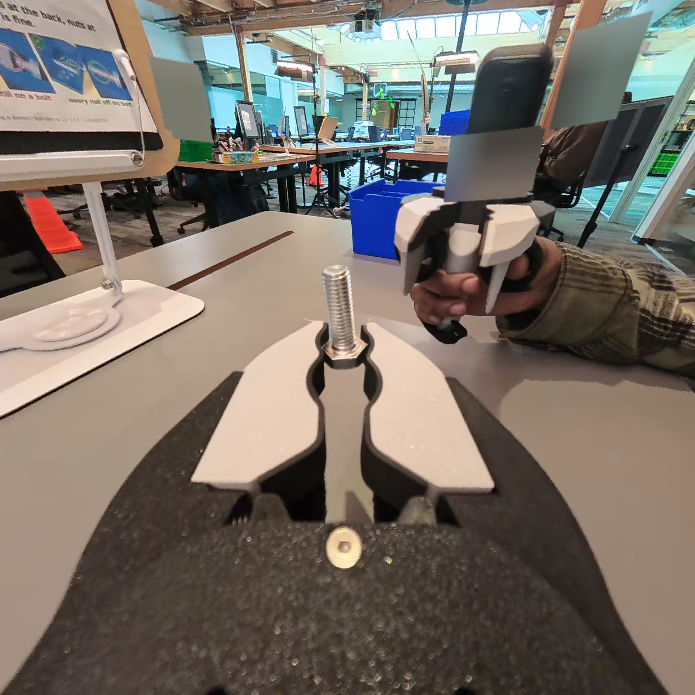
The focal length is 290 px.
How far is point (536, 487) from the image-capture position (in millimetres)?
64

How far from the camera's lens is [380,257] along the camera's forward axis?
20.93 inches

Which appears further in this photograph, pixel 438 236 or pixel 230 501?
pixel 438 236

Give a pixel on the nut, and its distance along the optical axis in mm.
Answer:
(343,353), 112 mm

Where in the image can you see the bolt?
(339, 306)

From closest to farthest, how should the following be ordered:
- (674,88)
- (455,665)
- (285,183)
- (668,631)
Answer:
(455,665)
(668,631)
(285,183)
(674,88)

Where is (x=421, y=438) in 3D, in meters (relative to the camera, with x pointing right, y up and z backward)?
(0.019, -0.023, -0.074)

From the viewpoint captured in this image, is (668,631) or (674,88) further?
(674,88)

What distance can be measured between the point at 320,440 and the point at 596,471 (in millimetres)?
227

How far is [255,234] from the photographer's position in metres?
0.623

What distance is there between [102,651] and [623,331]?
36.5 centimetres

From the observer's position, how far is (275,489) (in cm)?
6.5

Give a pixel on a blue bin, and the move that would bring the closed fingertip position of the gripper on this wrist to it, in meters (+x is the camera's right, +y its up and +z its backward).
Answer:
[376, 222], offset (0.049, 0.199, -0.342)

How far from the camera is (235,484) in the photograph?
0.205ft

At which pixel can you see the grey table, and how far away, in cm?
[233,338], 31.5 cm

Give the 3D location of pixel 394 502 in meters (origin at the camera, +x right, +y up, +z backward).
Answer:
(0.012, -0.039, -0.073)

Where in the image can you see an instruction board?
(67,86)

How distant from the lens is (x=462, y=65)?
83.51 inches

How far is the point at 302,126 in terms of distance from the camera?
364.8 cm

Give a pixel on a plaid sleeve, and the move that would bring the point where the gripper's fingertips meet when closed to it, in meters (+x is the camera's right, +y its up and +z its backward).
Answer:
[609,308], offset (0.227, 0.024, -0.108)

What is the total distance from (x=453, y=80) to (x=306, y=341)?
361.3cm

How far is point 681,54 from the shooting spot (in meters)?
3.401

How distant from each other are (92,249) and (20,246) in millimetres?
2347
